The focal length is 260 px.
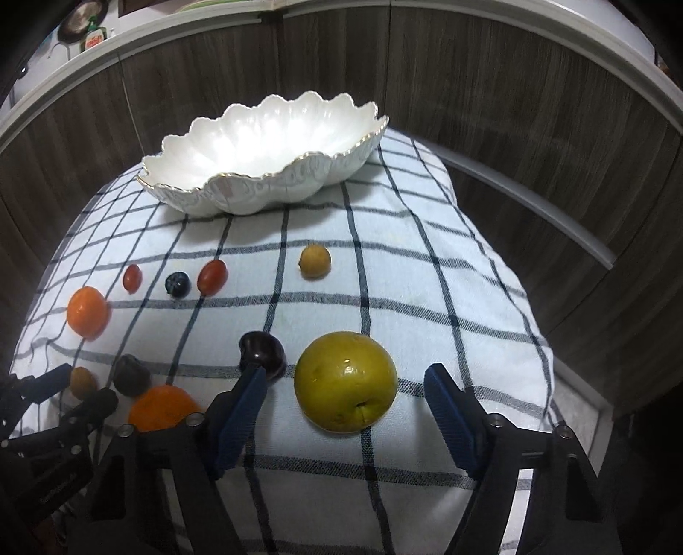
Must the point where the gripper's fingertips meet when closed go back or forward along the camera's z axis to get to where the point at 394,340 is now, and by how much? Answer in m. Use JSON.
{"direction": "forward", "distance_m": 0.027}

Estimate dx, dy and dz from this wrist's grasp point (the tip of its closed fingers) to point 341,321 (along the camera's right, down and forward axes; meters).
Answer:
(-0.004, -0.019, 0.036)

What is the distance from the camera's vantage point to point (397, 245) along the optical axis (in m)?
0.203

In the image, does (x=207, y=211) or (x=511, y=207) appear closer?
(x=207, y=211)

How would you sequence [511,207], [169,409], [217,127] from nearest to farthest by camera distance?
[169,409] < [217,127] < [511,207]

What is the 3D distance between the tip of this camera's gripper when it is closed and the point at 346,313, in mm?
46

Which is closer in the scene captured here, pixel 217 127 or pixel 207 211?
pixel 207 211

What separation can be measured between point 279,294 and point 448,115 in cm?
47.9

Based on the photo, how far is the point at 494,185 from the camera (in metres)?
0.428

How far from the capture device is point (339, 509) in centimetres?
9.7

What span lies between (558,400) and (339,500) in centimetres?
82.9

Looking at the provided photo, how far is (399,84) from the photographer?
409mm

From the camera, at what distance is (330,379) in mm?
101

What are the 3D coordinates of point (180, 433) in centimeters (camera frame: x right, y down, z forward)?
(-5.2, 4.4, 6.2)

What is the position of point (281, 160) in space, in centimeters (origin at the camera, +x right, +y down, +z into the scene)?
(-8.1, -16.8, 29.5)

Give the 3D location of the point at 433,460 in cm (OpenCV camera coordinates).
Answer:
(4.4, 8.3, 10.7)

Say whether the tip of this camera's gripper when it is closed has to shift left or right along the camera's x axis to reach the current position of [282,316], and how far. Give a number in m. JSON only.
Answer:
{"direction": "left", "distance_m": 0.042}

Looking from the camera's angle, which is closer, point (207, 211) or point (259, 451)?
point (259, 451)

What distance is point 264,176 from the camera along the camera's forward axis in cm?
16.8

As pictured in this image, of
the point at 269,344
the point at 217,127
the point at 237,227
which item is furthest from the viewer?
the point at 217,127

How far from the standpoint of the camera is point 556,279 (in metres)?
0.439

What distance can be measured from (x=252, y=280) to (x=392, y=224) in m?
0.124

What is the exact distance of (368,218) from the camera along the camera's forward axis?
8.87 inches

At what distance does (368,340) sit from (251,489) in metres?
0.101

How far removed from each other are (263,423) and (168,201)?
0.191 metres

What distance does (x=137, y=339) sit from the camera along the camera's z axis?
0.152 m

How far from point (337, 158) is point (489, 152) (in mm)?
385
